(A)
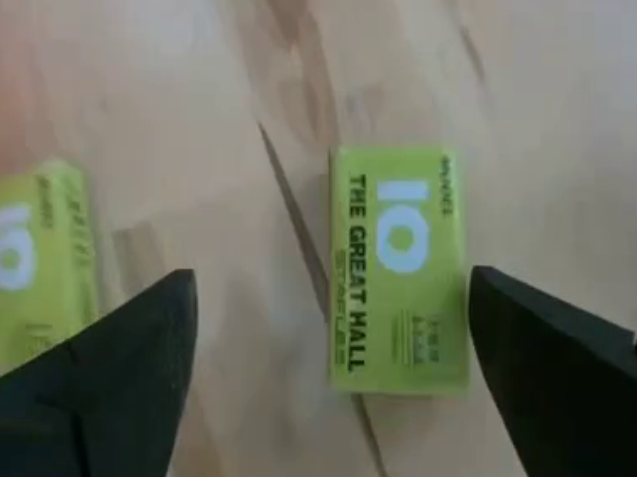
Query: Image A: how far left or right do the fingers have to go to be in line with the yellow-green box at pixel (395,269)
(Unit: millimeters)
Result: 11 mm right
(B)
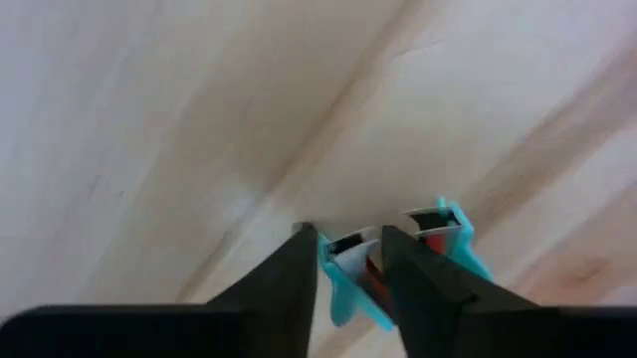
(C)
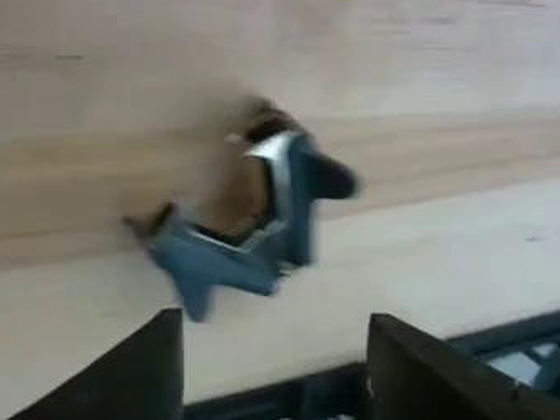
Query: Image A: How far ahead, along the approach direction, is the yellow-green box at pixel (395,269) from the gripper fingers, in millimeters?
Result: 7 mm
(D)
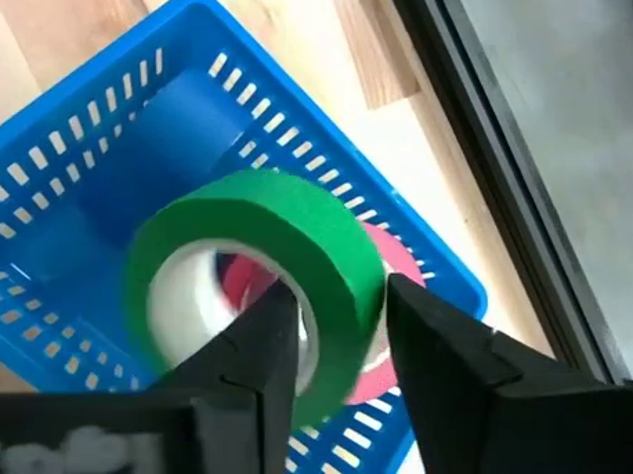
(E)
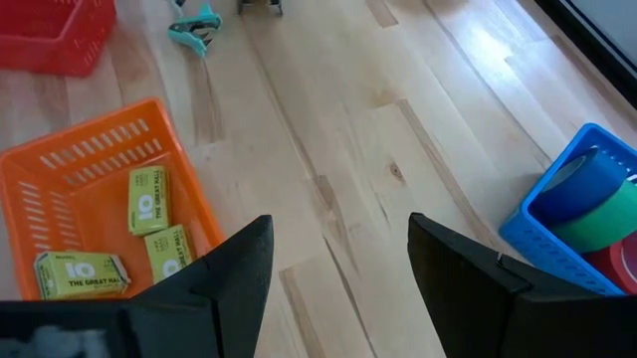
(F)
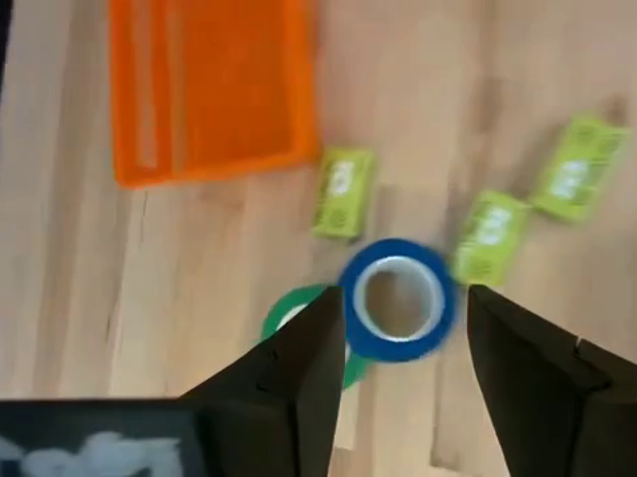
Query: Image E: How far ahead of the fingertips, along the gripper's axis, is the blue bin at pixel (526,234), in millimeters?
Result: 113 mm
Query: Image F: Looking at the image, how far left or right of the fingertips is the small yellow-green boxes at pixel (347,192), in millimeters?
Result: 27 mm left
